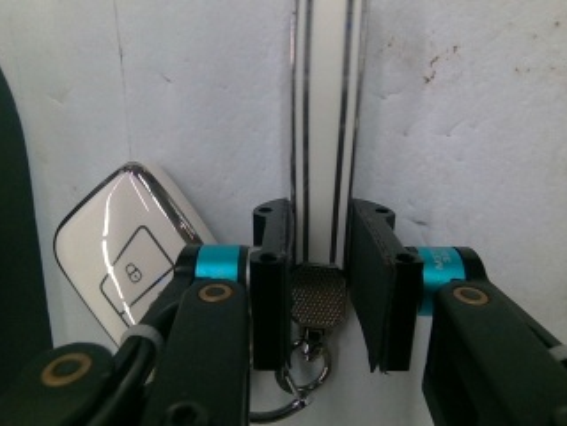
* **distance the surface at column 172, row 252 to the surface at column 475, row 102:** 0.09 metres
* **white car key fob position in the image:** column 121, row 256
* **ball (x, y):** Not in view
